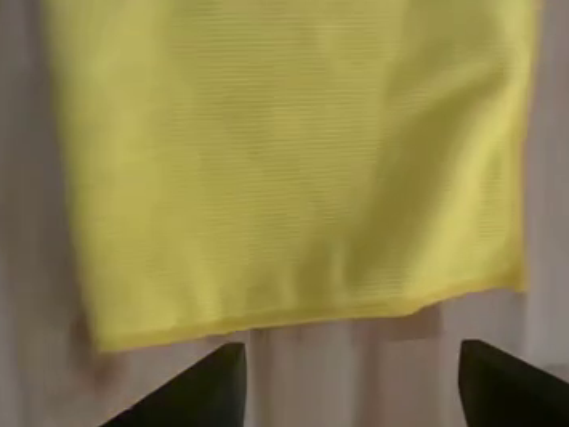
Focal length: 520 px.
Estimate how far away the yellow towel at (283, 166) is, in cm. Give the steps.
Physical size ≈ 19.2 cm
Edges: (66, 166), (520, 166)
Apparent size = 520 − 66 = 454 px
Distance from the camera = focal length × physical size / apparent size = 520 × 19.2 / 454 = 22.0 cm
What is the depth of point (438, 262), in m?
0.23
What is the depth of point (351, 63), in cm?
21.9
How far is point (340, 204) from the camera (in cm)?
22.1
